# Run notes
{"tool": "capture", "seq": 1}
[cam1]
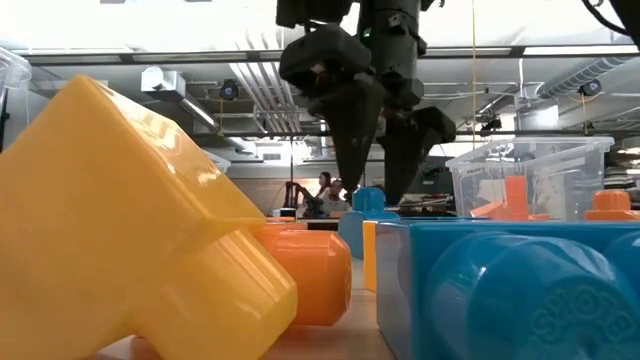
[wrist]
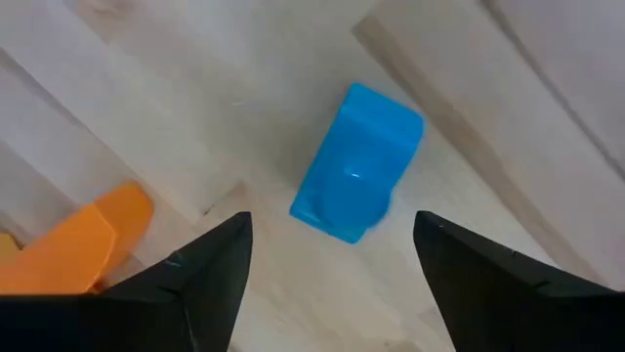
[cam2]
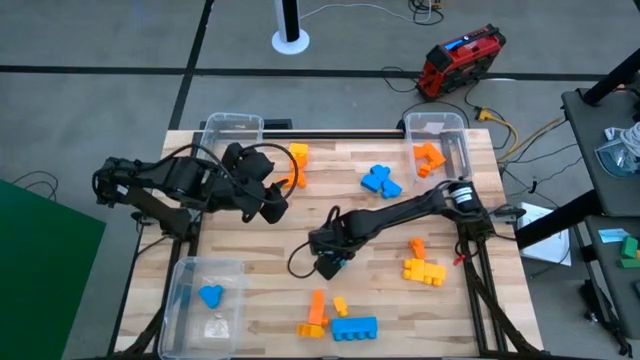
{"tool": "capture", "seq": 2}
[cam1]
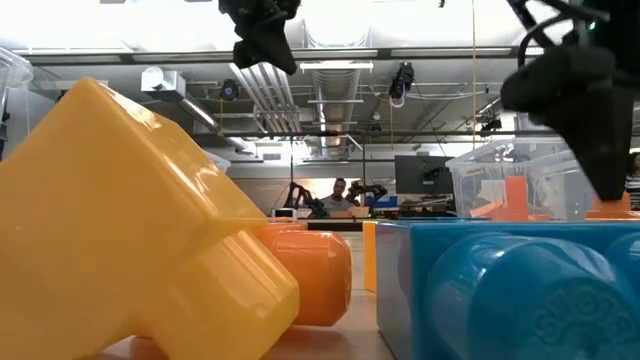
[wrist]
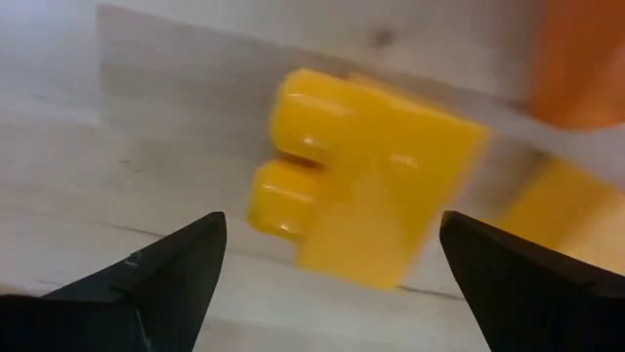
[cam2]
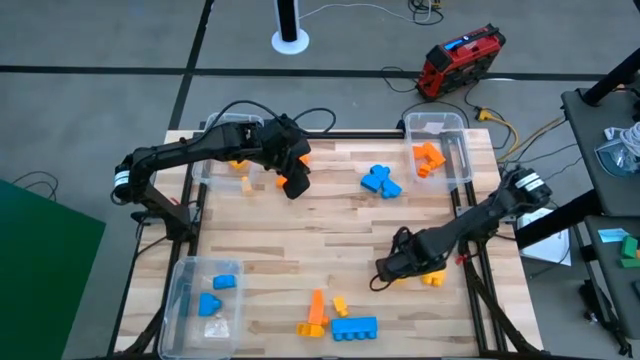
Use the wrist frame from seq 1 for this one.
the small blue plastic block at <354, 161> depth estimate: 4.6 inches
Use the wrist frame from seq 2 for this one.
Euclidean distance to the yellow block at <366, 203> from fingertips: 0.6 inches
